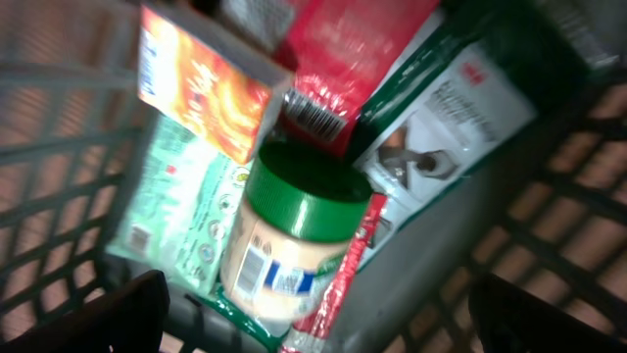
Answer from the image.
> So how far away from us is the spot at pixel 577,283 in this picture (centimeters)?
14.8 cm
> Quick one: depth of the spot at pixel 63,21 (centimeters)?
11.5 cm
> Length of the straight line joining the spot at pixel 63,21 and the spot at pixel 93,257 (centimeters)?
18.2 cm
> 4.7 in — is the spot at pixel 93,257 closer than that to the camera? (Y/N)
N
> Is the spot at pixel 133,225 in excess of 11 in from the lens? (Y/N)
N
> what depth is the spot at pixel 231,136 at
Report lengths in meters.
0.160 m
